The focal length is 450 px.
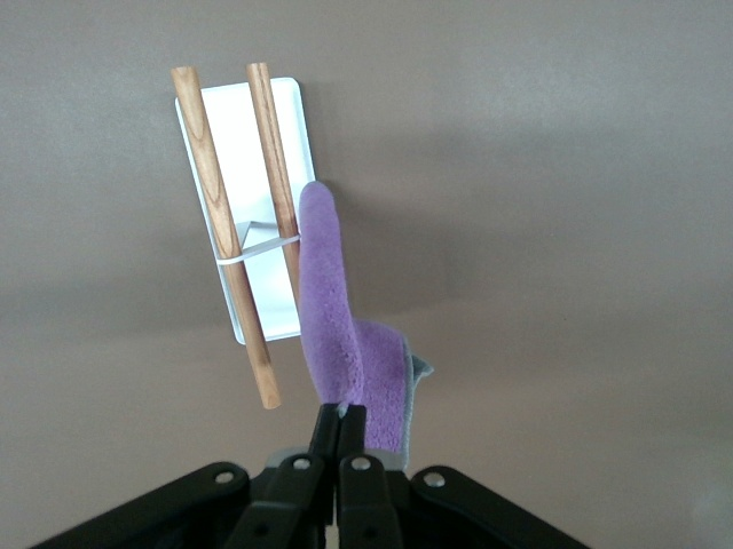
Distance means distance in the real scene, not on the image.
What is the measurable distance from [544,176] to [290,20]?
28.2 cm

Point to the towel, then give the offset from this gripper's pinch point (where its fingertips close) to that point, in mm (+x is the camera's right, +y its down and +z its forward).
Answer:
(331, 308), offset (-6, -50, 26)

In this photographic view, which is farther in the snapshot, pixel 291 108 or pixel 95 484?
pixel 95 484

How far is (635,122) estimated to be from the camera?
448mm

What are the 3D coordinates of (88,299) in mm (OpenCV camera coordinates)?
(-269, 19, 421)

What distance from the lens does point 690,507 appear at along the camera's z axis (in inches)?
25.25

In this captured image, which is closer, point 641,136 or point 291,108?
point 291,108

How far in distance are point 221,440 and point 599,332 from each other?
45.3cm

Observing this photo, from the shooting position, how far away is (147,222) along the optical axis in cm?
40.7

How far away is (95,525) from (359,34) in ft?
1.307

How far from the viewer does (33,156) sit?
377 millimetres

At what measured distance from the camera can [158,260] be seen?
0.420m

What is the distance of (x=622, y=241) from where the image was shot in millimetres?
488

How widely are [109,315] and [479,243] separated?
0.376 metres

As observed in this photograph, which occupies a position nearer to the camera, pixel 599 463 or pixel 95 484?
pixel 95 484

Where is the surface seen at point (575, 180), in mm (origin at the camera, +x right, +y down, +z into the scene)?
(213, -103, 457)

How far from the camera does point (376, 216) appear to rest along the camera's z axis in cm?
43.8

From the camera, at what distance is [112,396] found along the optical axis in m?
0.455
